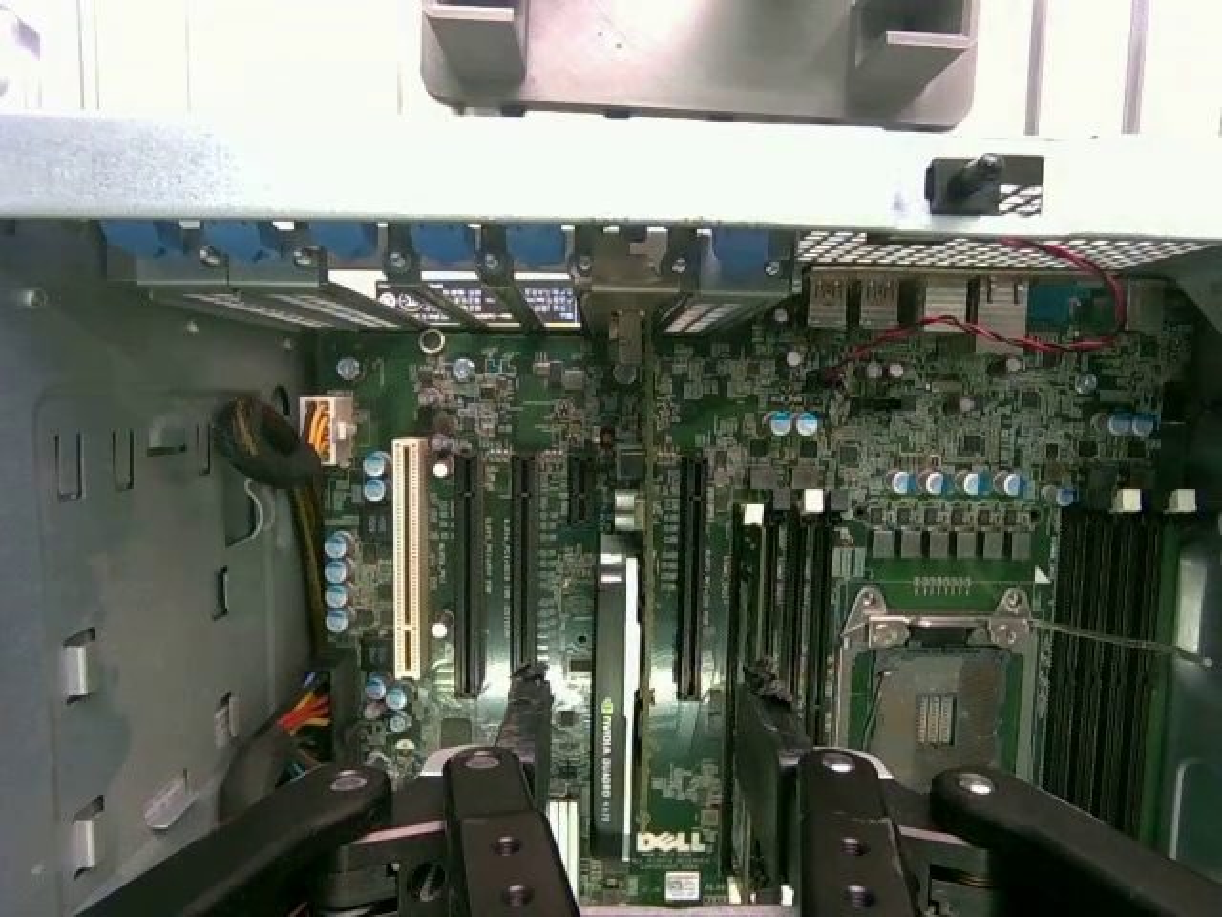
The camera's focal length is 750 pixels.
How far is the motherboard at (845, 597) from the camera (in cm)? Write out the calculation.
True size ≈ 30.9 cm
Edge pixels: (328, 616), (1156, 587)
Size in the image = √((1156 - 328)² + (616 - 587)²) = 829 px
Depth = focal length × true size / size in the image = 750 × 30.9 / 829 = 28.0 cm
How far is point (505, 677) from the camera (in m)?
0.281
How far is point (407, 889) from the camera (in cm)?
8.9
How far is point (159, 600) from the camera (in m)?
0.188
